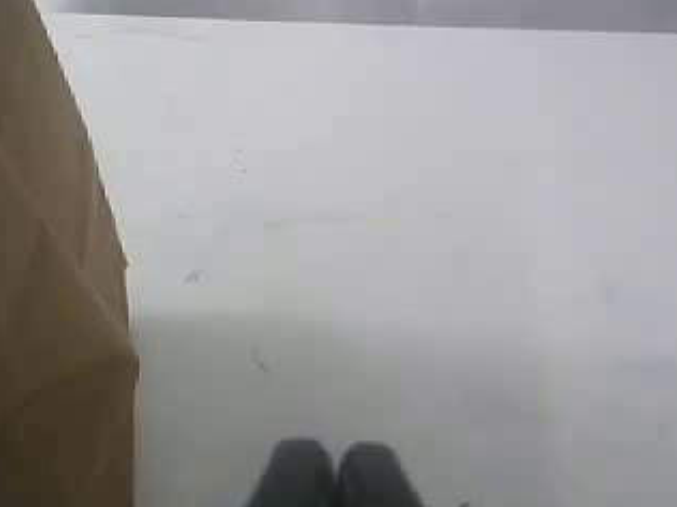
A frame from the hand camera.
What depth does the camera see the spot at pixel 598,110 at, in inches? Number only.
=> 24
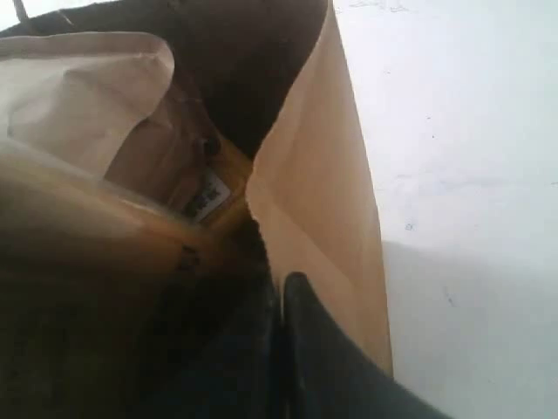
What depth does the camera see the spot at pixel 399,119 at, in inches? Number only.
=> 17
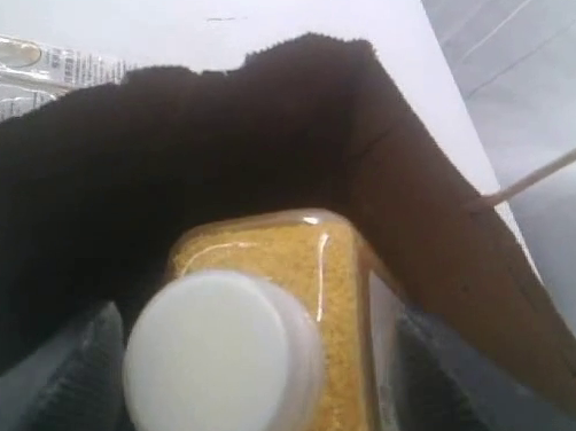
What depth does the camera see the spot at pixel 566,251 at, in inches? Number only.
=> 25
